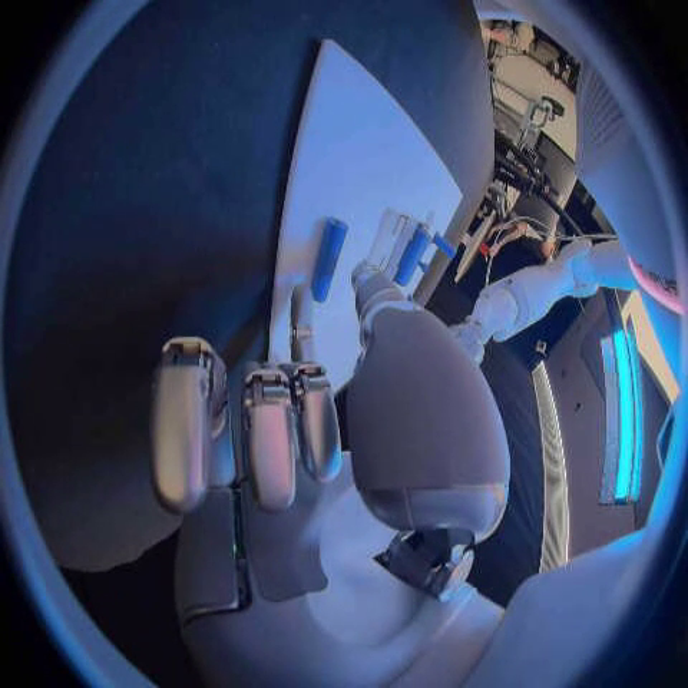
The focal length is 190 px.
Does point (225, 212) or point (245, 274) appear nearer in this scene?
point (225, 212)

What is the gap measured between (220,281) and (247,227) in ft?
0.091

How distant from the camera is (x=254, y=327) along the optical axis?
13.0 centimetres

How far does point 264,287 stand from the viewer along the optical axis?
0.385 feet

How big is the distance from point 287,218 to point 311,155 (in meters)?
0.031

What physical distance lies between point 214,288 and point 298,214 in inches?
2.31

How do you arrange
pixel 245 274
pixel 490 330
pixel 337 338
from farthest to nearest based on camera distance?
pixel 490 330 → pixel 337 338 → pixel 245 274

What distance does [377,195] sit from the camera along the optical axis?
14.1 centimetres

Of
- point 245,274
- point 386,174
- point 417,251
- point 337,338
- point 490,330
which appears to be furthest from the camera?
point 490,330

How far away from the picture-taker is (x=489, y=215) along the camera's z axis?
3.812 ft

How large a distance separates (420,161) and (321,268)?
143 mm

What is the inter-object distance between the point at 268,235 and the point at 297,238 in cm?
2.0

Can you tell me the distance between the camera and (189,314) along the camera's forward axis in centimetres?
8.5

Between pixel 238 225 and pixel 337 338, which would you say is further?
pixel 337 338

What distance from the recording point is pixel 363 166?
0.112 meters

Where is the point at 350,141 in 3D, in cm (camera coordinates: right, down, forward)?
(0.7, -9.9, 9.2)

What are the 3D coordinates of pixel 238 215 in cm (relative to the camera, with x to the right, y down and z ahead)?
(-4.9, -5.0, 7.8)

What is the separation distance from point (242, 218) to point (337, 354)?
214 mm

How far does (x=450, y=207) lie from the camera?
0.959 ft

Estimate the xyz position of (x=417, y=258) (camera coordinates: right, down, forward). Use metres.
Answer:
(0.092, -0.080, 0.207)

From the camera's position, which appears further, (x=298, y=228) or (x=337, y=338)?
(x=337, y=338)

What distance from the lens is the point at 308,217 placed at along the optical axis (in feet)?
0.355

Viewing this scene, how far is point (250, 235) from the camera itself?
8.9cm
